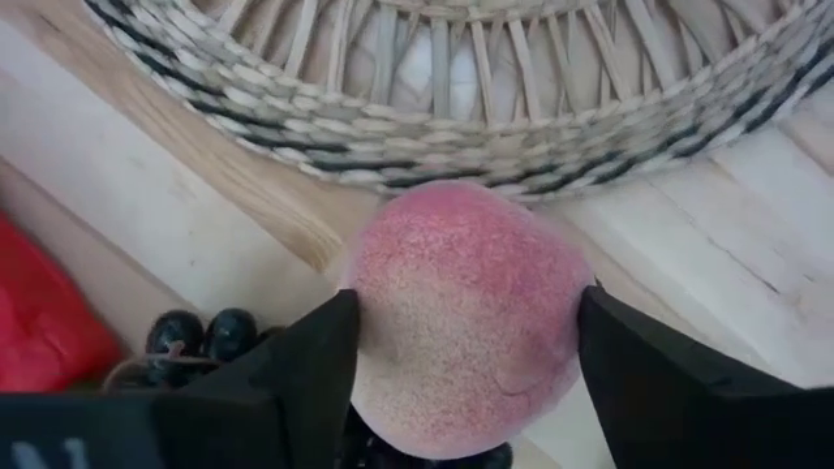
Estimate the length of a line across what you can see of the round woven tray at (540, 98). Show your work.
Real span ≈ 21.9 cm
Edges: (181, 100), (796, 100)
Span in the image = 796 − 181 = 615 px
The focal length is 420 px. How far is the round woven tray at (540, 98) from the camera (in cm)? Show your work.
Distance = focal length × real span ÷ span in the image = 420 × 21.9 ÷ 615 = 15.0 cm
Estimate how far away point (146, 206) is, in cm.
16.7
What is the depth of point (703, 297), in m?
0.159
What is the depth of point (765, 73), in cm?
14.3
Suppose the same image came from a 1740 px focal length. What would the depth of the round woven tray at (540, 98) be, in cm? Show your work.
Distance = focal length × real span ÷ span in the image = 1740 × 21.9 ÷ 615 = 62.0 cm
